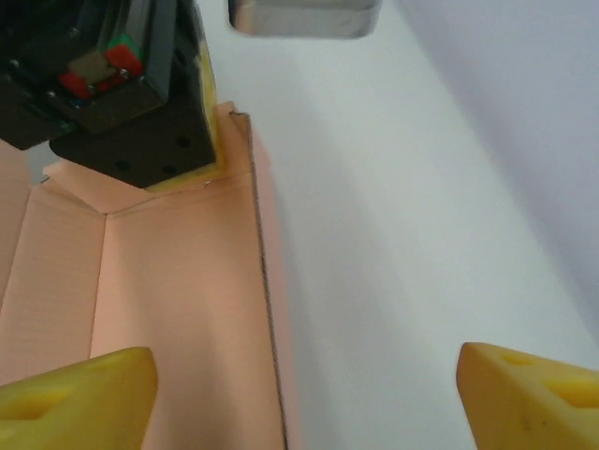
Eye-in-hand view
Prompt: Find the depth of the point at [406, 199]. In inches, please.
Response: roughly 14.4 in

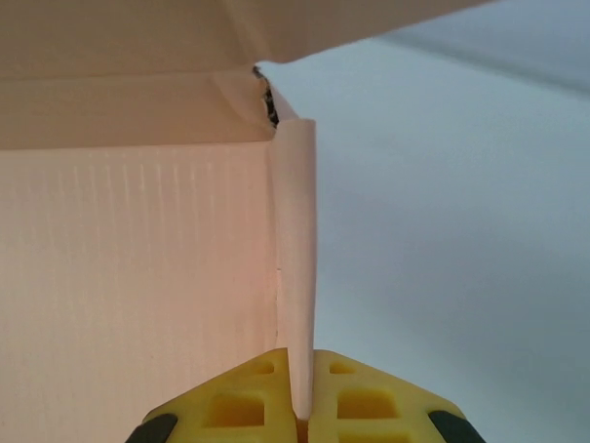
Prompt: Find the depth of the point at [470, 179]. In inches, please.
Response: roughly 14.4 in

